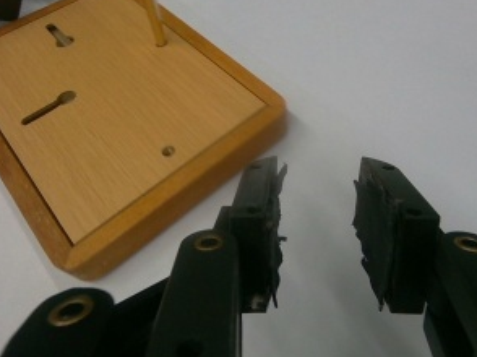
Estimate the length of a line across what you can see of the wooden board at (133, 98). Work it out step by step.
Actual size ≈ 11.7 cm
Edge pixels: (1, 177), (216, 49)
Apparent size = √((216 − 1)² + (177 − 49)²) = 250 px
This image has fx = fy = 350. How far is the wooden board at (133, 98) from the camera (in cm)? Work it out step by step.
Depth = focal length × actual size / apparent size = 350 × 11.7 / 250 = 16.4 cm
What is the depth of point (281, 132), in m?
0.180
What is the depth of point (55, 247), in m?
0.133
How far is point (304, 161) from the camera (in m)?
0.175
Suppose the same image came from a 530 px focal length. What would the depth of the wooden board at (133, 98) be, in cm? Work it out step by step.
Depth = focal length × actual size / apparent size = 530 × 11.7 / 250 = 24.8 cm
